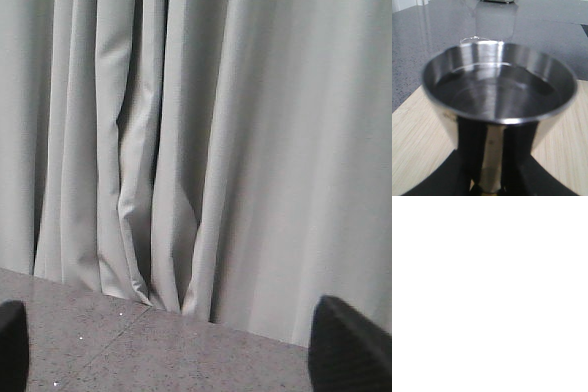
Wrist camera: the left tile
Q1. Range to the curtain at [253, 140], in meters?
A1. approximately 0.651 m

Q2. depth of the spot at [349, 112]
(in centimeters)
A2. approximately 58.8 cm

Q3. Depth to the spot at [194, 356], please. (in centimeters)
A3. approximately 57.5 cm

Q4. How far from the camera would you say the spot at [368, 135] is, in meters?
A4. approximately 0.593 m

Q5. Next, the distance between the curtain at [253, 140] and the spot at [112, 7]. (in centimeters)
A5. approximately 25.4 cm

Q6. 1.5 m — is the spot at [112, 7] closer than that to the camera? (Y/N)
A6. Y

